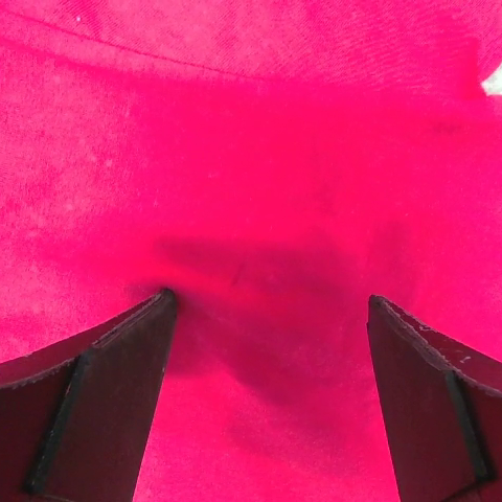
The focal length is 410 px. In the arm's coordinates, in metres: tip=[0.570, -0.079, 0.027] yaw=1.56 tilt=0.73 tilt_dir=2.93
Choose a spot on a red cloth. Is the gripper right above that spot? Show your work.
Red cloth: at (279, 161)
Going straight down, the gripper lands at: (267, 297)
Gap right in the image ~ 0.003 m
Gap up in the image ~ 0.051 m
Image right, in the arm's axes = (cos(yaw), sin(yaw)) = (cos(1.56), sin(1.56)) = (0.011, 1.000)
Image up, in the arm's axes = (-sin(yaw), cos(yaw)) = (-1.000, 0.011)
Move = gap right * image right + gap up * image up = 0.003 * (0.011, 1.000) + 0.051 * (-1.000, 0.011) = (-0.051, 0.004) m
Goal = tip + move = (0.570, -0.079) + (-0.051, 0.004) = (0.519, -0.075) m
Length of the move = sqrt((-0.051)**2 + 0.004**2) = 0.051 m
Lined up (within 0.02 m)? 0.051 >= 0.02, so no
